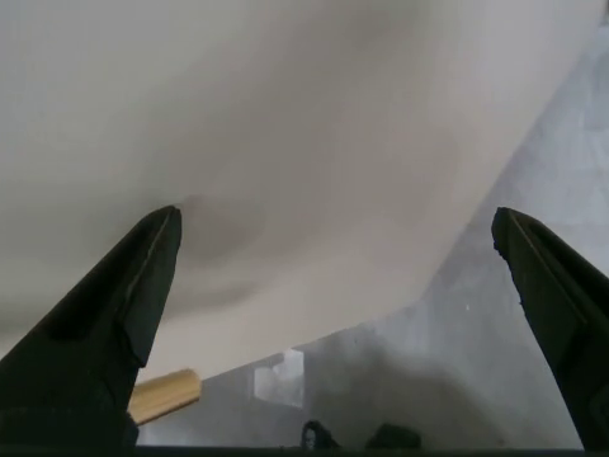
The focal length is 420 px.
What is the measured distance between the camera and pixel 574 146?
56.0cm

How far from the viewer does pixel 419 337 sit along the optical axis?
0.637 meters

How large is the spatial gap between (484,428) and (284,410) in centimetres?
34.1

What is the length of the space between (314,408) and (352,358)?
0.118 meters

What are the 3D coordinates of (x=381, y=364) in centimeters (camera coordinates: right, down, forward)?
(12.3, 21.9, 66.4)

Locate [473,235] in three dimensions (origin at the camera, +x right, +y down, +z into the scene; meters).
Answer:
(0.253, 0.010, 0.617)

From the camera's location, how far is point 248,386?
799 millimetres

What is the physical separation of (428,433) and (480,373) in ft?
0.400

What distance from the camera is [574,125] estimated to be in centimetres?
56.3

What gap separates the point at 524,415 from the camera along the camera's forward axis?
1.802 feet

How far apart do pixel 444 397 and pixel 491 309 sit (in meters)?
0.149

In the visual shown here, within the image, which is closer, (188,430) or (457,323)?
(457,323)

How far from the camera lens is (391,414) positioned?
64.8 centimetres

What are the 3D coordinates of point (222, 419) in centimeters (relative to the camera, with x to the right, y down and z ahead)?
(-16.2, 37.9, 82.5)

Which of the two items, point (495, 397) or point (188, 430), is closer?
point (495, 397)

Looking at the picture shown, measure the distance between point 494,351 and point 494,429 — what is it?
10.6cm

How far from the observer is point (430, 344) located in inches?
24.69

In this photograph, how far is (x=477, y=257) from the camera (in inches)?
23.86

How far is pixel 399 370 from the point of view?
0.648 meters

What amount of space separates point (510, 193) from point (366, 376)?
362 mm
